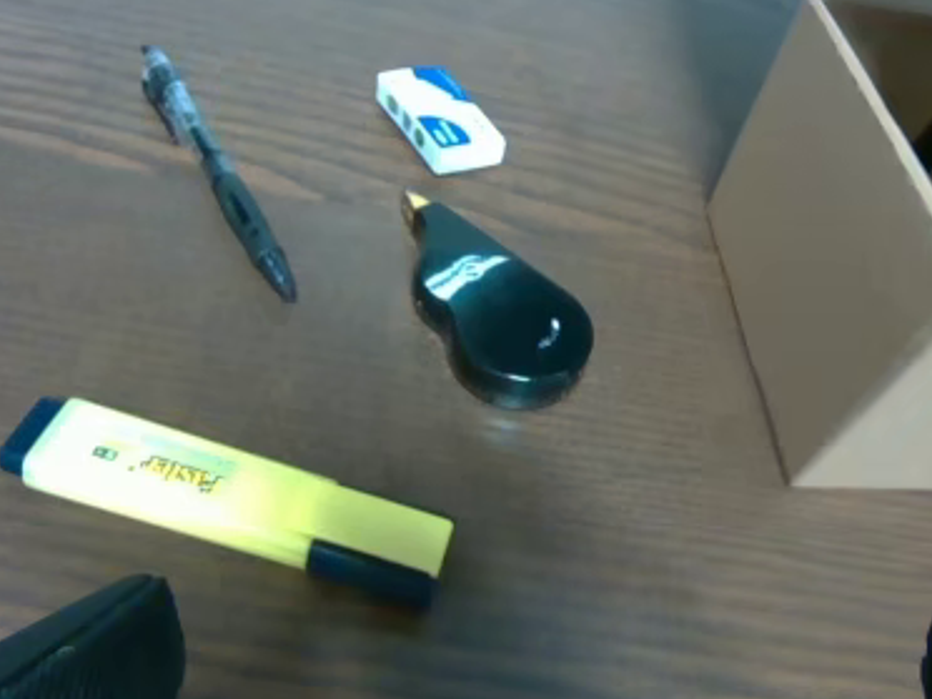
Towing the highlighter near (103, 459) and the eraser near (449, 131) away from the lens together, is the highlighter near (103, 459) the trailing one?
yes

To shift the view from the eraser near (449, 131) toward the highlighter near (103, 459), should the camera pan right or left?
left

In a Cartesian frame with y pointing up over the image, would subtracting the y of the highlighter near (103, 459) from the y of the eraser near (449, 131) give a positive or negative number?
positive

Taking image rows numbered from the bottom, is the row of the pen near (159, 81) minus the row of the highlighter near (103, 459) positive or negative?
positive

With only the camera's flash lighting them and equally reflective surfaces, which should I tell someone will look brighter, the highlighter near (103, 459) or the pen near (159, 81)?
the highlighter

Which way would a fan aimed from the eraser near (449, 131) at the highlighter near (103, 459) push the air, left or right as seen by the camera?
left

